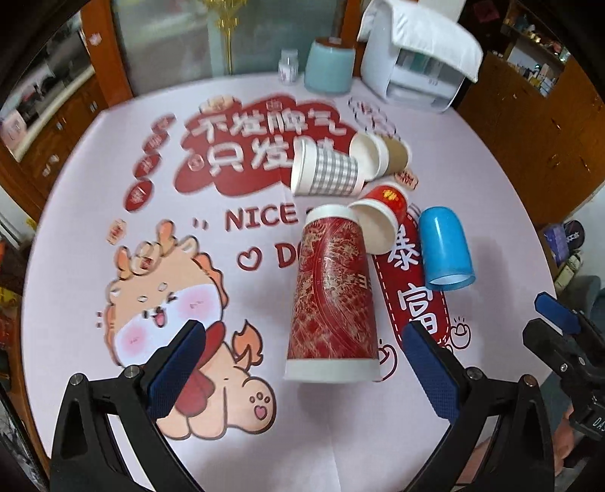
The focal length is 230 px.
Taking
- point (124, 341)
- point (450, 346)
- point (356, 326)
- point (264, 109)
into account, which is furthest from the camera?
point (264, 109)

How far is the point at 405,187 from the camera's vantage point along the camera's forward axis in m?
0.351

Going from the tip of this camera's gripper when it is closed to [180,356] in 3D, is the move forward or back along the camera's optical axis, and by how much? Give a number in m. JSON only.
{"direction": "back", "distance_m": 0.047}

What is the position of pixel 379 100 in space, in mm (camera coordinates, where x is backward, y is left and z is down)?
(-477, -203, -403)

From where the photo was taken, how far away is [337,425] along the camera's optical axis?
20.6 cm

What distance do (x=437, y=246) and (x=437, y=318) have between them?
97 millimetres

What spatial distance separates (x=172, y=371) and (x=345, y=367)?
0.403ft

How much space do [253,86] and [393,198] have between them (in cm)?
46.1

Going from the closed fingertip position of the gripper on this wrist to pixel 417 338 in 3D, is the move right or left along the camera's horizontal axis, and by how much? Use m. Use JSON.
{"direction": "right", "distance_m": 0.055}

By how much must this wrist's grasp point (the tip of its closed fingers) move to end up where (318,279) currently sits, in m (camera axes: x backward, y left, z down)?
(-0.069, -0.015, -0.015)

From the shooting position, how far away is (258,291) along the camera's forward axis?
25.9 cm

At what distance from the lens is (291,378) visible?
0.552 feet

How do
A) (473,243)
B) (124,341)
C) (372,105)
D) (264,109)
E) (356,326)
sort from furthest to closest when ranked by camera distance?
(372,105), (264,109), (473,243), (124,341), (356,326)

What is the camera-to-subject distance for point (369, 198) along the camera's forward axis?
0.254 metres

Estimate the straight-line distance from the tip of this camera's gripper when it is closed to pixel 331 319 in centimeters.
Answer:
5.4

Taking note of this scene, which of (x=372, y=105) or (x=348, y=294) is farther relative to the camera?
(x=372, y=105)

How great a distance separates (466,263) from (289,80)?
0.554 m

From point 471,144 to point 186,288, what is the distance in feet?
2.452

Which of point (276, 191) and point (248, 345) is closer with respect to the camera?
point (248, 345)

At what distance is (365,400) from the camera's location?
0.220 meters

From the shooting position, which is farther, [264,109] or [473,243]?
[264,109]

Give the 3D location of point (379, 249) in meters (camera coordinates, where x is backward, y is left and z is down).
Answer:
(-0.271, -0.094, -0.009)

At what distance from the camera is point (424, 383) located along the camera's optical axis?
82mm

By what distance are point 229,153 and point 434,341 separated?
1.227ft

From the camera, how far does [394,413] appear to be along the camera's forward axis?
21.4cm

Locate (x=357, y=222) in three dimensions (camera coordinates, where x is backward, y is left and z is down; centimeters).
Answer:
(-23.9, -5.9, -3.6)

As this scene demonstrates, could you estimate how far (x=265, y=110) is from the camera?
1.325 feet
